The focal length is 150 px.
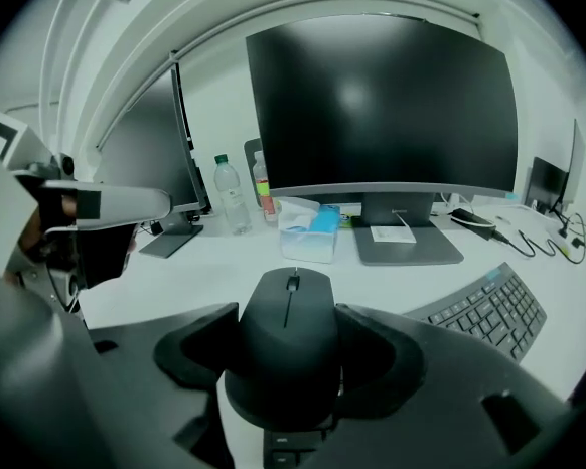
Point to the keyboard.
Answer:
[489, 307]

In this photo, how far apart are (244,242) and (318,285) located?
31.4 centimetres

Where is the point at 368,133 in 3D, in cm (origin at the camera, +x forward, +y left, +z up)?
(19.5, -11.6, 15.4)

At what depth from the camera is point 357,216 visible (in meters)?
0.390

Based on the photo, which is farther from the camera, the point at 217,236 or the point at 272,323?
the point at 217,236

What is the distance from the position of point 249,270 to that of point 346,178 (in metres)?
0.242

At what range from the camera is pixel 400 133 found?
0.593ft

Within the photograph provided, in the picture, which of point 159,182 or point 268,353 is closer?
point 268,353

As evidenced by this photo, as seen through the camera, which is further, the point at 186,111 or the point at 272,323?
the point at 186,111

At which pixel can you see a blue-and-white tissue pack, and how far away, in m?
[308, 230], 0.257 m

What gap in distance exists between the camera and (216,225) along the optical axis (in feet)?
1.657

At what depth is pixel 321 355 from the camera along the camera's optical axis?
6.7 centimetres

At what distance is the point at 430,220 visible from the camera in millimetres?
327

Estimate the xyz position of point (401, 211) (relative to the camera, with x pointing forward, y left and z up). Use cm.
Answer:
(30.3, -24.5, 5.1)

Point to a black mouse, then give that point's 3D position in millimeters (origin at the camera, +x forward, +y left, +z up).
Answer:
(288, 343), at (69, 2, -56)

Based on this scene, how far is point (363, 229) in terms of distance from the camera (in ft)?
1.081

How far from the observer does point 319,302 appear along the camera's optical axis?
93mm

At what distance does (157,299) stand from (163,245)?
26.9cm

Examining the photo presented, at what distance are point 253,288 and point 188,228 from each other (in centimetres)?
37.5

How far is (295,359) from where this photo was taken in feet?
0.206
